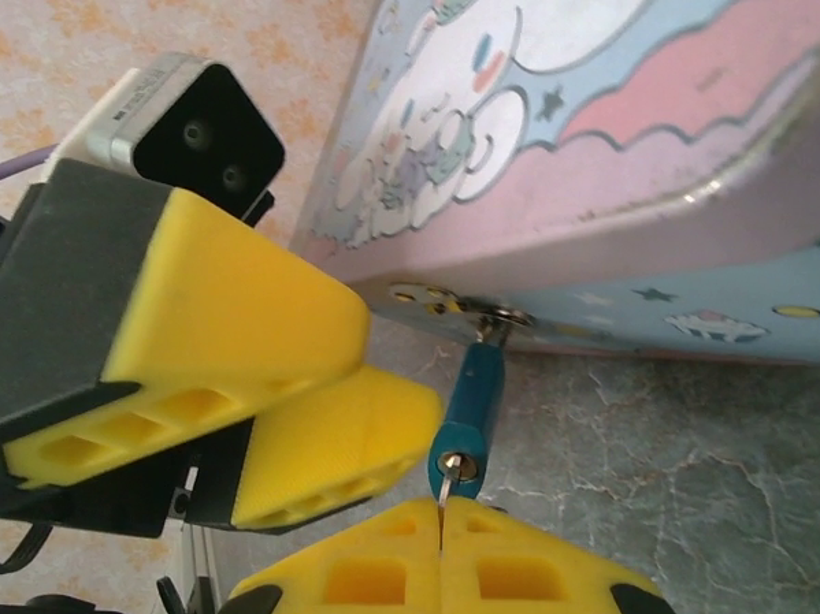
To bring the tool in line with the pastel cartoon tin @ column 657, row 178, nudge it right.
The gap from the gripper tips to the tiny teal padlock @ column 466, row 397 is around 1 in.
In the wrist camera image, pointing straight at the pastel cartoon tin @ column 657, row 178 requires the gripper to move up.
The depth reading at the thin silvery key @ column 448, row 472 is 4 in.
